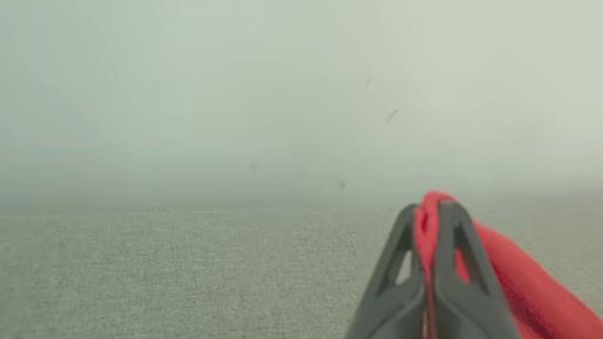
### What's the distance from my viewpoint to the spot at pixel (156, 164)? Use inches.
Close to 17.5 in.

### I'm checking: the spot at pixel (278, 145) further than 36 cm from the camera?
Yes.

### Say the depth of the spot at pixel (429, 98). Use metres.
Looks like 0.468 m.

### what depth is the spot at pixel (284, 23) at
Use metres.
Maybe 0.404 m.

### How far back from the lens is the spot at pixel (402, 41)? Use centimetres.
About 43.4 cm from the camera.

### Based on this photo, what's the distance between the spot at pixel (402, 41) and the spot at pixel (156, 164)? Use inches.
Roughly 9.1 in.

